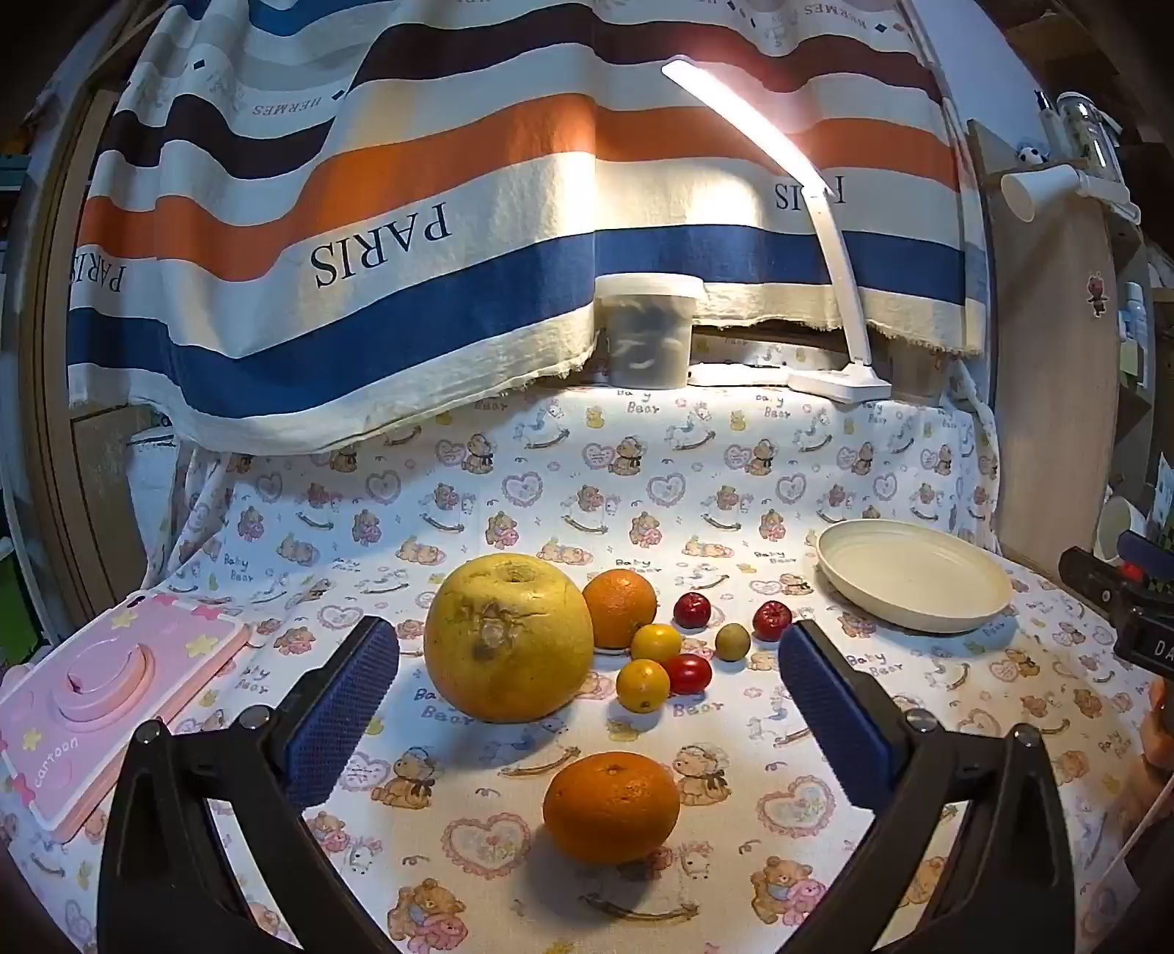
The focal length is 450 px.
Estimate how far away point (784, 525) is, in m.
0.428
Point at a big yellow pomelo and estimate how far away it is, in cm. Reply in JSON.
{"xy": [508, 637], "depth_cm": 18.6}
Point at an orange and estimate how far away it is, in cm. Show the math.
Location: (622, 607)
Edges: (613, 569), (631, 644)
Span in pixels = sqrt((631 - 613)^2 + (644 - 569)^2) = 77 px
Physical span ≈ 4.7 cm
Distance from the camera = focal length * physical span / span in pixels = 450 * 4.7 / 77 = 27.5 cm
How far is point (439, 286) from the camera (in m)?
0.319
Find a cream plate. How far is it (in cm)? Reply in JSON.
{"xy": [914, 574], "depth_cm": 32.2}
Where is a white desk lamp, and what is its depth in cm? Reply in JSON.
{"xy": [837, 382], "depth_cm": 38.9}
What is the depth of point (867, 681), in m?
0.072
